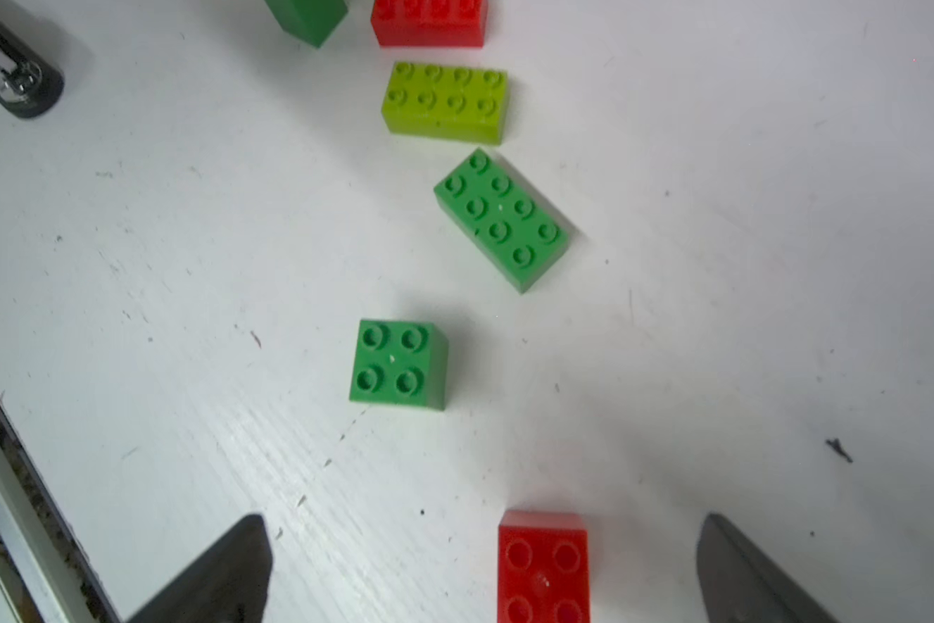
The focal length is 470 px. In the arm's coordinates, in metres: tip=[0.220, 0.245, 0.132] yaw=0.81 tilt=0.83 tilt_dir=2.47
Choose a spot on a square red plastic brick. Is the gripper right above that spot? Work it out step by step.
Square red plastic brick: pixel (542, 541)
Going straight down, the gripper lands at: (505, 503)
Gap right in the picture ≈ 0.015 m
Gap up in the picture ≈ -0.010 m
Picture right, in the arm's axes = (cos(yaw), sin(yaw)) = (cos(0.81), sin(0.81)) = (0.689, 0.724)
Picture up, in the arm's axes = (-sin(yaw), cos(yaw)) = (-0.724, 0.689)
Move = gap right × picture right + gap up × picture up = 0.015 × (0.689, 0.724) + (-0.010) × (-0.724, 0.689) = (0.018, 0.004) m
New position = tip + move = (0.220, 0.245) + (0.018, 0.004) = (0.238, 0.249) m
Length of the move = √(0.018² + 0.004²) = 0.018 m
Lined up (within 0.02 m)? 0.018 < 0.02, so yes
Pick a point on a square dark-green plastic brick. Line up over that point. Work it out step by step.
Square dark-green plastic brick: pixel (401, 350)
Going straight down, the gripper lands at: (505, 503)
Gap right in the picture ≈ -0.038 m
Gap up in the picture ≈ 0.053 m
Picture right, in the arm's axes = (cos(yaw), sin(yaw)) = (cos(0.81), sin(0.81)) = (0.689, 0.724)
Picture up, in the arm's axes = (-sin(yaw), cos(yaw)) = (-0.724, 0.689)
Move = gap right × picture right + gap up × picture up = -0.038 × (0.689, 0.724) + 0.053 × (-0.724, 0.689) = (-0.065, 0.009) m
New position = tip + move = (0.220, 0.245) + (-0.065, 0.009) = (0.155, 0.254) m
Length of the move = √((-0.065)² + 0.009²) = 0.066 m
Lined up before moving (within 0.02 m)? 0.066 ≥ 0.02, so no
